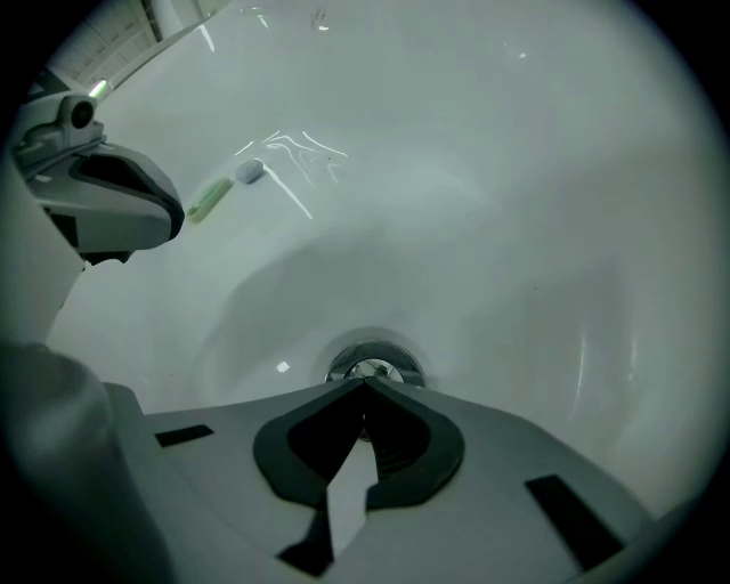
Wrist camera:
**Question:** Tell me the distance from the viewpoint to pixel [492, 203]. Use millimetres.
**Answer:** 138 millimetres

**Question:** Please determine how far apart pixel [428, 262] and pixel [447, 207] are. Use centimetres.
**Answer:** 6.3 centimetres

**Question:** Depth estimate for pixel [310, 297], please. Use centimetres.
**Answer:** 15.5 centimetres

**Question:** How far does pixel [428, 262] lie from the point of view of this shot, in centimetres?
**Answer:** 13.7 centimetres

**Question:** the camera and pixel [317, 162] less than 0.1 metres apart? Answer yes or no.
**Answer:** No

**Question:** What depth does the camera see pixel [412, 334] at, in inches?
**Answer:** 4.9 inches

